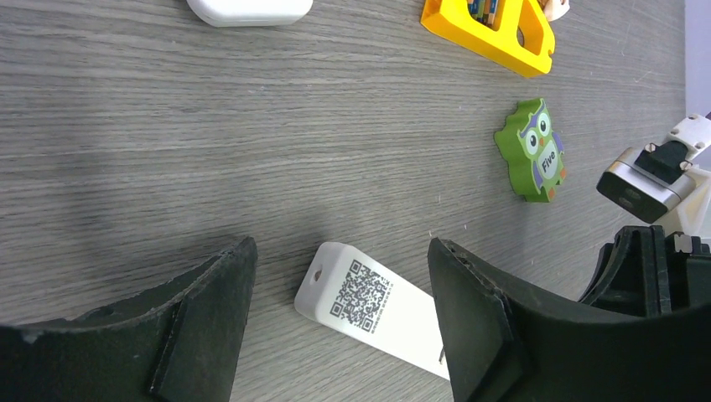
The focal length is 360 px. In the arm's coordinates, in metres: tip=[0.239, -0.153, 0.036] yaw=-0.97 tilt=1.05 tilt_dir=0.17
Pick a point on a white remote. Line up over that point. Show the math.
White remote: pixel (356, 297)
Spot straight below the gripper: (330, 244)
Error right in the picture ≈ 0.010 m
Error up in the picture ≈ -0.024 m
Picture right, in the arm's axes = (cos(yaw), sin(yaw)) = (cos(-0.97), sin(-0.97)) = (0.565, -0.825)
Picture up, in the arm's axes = (-sin(yaw), cos(yaw)) = (0.825, 0.565)
Move = error right · picture right + error up · picture up = 0.010 · (0.565, -0.825) + (-0.024) · (0.825, 0.565) = (-0.014, -0.022) m
Target = tip + move = (0.239, -0.153) + (-0.014, -0.022) = (0.225, -0.175) m
Length of the move = √((-0.014)² + (-0.022)²) = 0.026 m
Lined up already (within 0.02 m)? 0.026 ≥ 0.02, so no
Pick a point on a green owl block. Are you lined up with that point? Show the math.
Green owl block: pixel (529, 142)
Spot straight below the gripper: (330, 244)
Error right in the picture ≈ 0.161 m
Error up in the picture ≈ 0.064 m
Picture right, in the arm's axes = (cos(yaw), sin(yaw)) = (cos(-0.97), sin(-0.97)) = (0.565, -0.825)
Picture up, in the arm's axes = (-sin(yaw), cos(yaw)) = (0.825, 0.565)
Move = error right · picture right + error up · picture up = 0.161 · (0.565, -0.825) + 0.064 · (0.825, 0.565) = (0.144, -0.097) m
Target = tip + move = (0.239, -0.153) + (0.144, -0.097) = (0.383, -0.250) m
Length of the move = √(0.144² + (-0.097)²) = 0.174 m
Lined up (within 0.02 m)? 0.174 ≥ 0.02, so no
